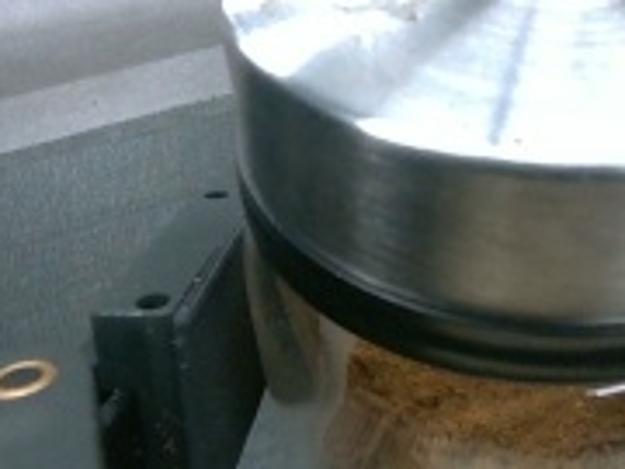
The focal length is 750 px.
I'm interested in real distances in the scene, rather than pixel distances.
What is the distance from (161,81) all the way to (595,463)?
5.675 ft

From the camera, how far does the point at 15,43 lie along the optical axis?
185.1cm

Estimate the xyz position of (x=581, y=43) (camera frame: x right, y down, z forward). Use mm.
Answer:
(22, -15, 57)

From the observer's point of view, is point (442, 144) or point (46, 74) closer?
point (442, 144)

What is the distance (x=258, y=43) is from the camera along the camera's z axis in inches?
2.41

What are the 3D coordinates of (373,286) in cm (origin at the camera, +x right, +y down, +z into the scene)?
(0.5, 0.4, 6.1)

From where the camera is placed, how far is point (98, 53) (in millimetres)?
1804

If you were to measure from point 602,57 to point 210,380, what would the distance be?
0.050 meters

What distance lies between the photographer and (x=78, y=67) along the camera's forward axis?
69.69 inches

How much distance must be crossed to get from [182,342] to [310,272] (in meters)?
0.015

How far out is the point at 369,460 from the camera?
2.93 inches

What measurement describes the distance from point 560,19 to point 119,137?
55.2 cm

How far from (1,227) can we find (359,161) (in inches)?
20.08

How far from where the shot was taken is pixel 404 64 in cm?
5.7

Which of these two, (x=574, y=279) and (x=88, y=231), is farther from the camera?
(x=88, y=231)

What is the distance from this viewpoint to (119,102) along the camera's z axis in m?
1.671

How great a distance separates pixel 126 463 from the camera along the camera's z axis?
0.077 metres

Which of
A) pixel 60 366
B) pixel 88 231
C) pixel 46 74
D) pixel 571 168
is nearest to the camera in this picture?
pixel 571 168

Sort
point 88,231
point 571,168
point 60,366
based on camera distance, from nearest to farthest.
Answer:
point 571,168 → point 60,366 → point 88,231

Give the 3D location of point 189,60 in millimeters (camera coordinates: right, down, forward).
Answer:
(-275, -401, 1765)

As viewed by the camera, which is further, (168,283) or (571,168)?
(168,283)

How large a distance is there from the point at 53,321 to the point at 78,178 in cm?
12.5

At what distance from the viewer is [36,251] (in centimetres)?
50.8
